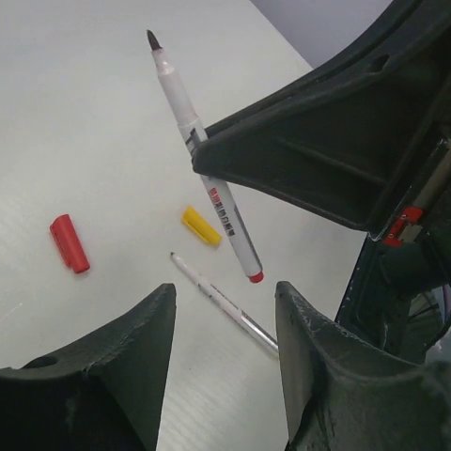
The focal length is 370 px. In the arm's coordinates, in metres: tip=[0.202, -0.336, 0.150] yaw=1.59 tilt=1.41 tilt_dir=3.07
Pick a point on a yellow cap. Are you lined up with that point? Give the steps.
Yellow cap: at (194, 221)
Going straight down, the gripper lands at: (126, 355)
Offset right in the image ≈ 0.036 m
Offset up in the image ≈ 0.116 m
Image right, in the arm's axes = (cos(yaw), sin(yaw)) = (cos(1.59), sin(1.59)) = (-0.019, 1.000)
Image up, in the arm's axes = (-sin(yaw), cos(yaw)) = (-1.000, -0.019)
Move = offset right × image right + offset up × image up = 0.036 × (-0.019, 1.000) + 0.116 × (-1.000, -0.019) = (-0.117, 0.034) m
New position = tip + move = (0.202, -0.336) + (-0.117, 0.034) = (0.085, -0.302) m
Distance to move = √((-0.117)² + 0.034²) = 0.122 m
Lined up (within 0.02 m)? 0.122 ≥ 0.02, so no
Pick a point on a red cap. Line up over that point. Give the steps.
Red cap: at (64, 234)
Going straight down, the gripper lands at: (126, 355)
Offset right in the image ≈ -0.059 m
Offset up in the image ≈ 0.071 m
Image right, in the arm's axes = (cos(yaw), sin(yaw)) = (cos(1.59), sin(1.59)) = (-0.019, 1.000)
Image up, in the arm's axes = (-sin(yaw), cos(yaw)) = (-1.000, -0.019)
Move = offset right × image right + offset up × image up = -0.059 × (-0.019, 1.000) + 0.071 × (-1.000, -0.019) = (-0.070, -0.060) m
New position = tip + move = (0.202, -0.336) + (-0.070, -0.060) = (0.132, -0.396) m
Distance to move = √((-0.070)² + (-0.060)²) = 0.092 m
Lined up already (within 0.02 m)? 0.092 ≥ 0.02, so no
